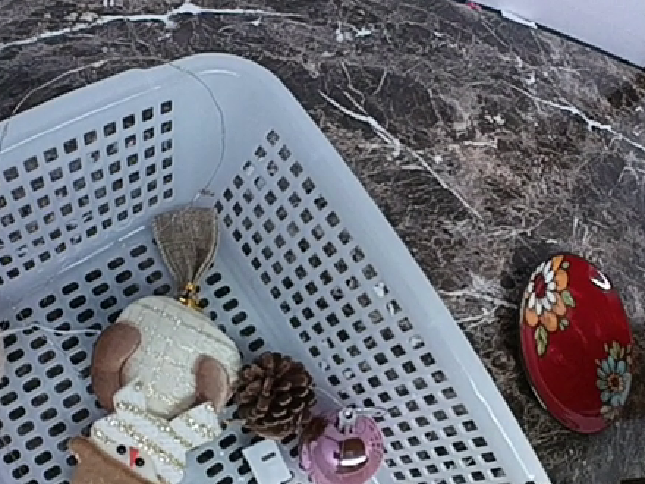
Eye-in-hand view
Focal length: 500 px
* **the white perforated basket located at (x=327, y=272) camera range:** 26.5 cm
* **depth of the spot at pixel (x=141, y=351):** 24.9 cm
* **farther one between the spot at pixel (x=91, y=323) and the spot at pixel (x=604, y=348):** The spot at pixel (x=604, y=348)
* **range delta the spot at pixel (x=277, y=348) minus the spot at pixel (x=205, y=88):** 5.9 cm
